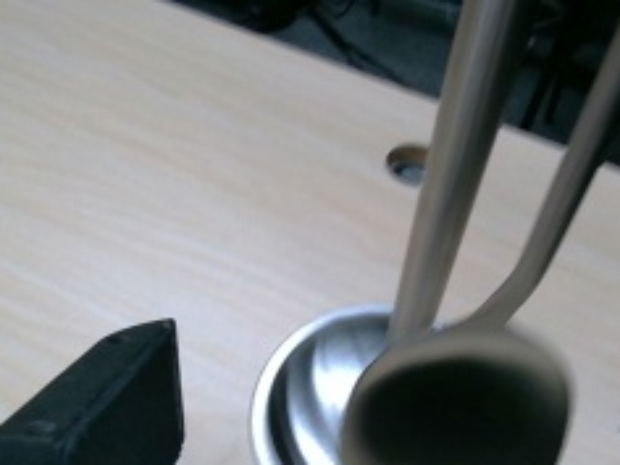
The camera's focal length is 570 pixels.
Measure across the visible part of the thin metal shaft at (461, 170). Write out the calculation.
True size ≈ 1.6 cm
Edge pixels: (429, 161), (482, 176)
Apparent size = √((482 - 429)² + (176 - 161)²) = 55 px
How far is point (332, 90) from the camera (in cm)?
49.3
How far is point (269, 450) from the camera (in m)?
0.301
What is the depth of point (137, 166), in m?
0.423
